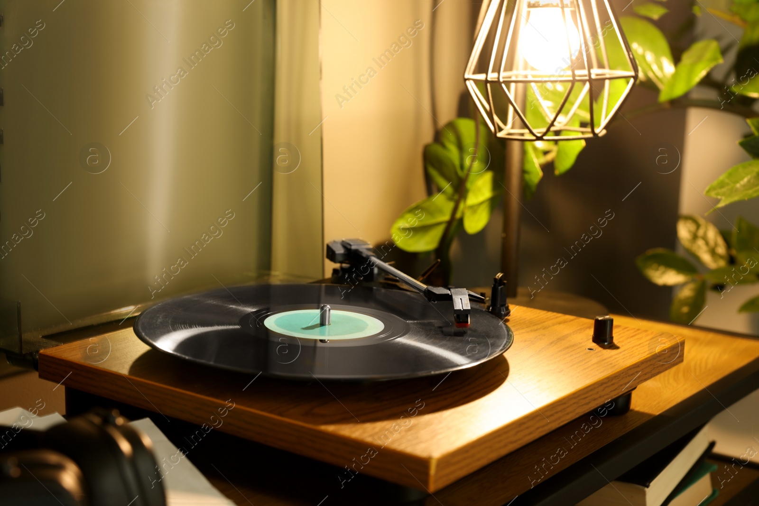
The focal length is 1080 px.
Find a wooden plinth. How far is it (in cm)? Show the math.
Location: (385, 411)
Endpoints: (40, 375), (681, 361)
Apparent size = √((681 − 40)² + (375 − 361)²) = 641 px
Actual size ≈ 46.1 cm
Distance = focal length × actual size / apparent size = 1080 × 46.1 / 641 = 77.7 cm
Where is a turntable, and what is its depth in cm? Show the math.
Location: (372, 367)
Endpoints: (40, 358), (677, 363)
Apparent size = √((677 − 40)² + (363 − 358)²) = 637 px
Actual size ≈ 47.6 cm
Distance = focal length × actual size / apparent size = 1080 × 47.6 / 637 = 80.7 cm
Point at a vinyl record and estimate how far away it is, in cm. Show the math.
Location: (319, 348)
Endpoints: (134, 324), (511, 339)
Apparent size = √((511 − 134)² + (339 − 324)²) = 377 px
Actual size ≈ 29.5 cm
Distance = focal length × actual size / apparent size = 1080 × 29.5 / 377 = 84.5 cm
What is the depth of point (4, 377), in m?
1.040
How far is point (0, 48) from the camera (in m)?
0.983
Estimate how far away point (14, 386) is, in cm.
105.4
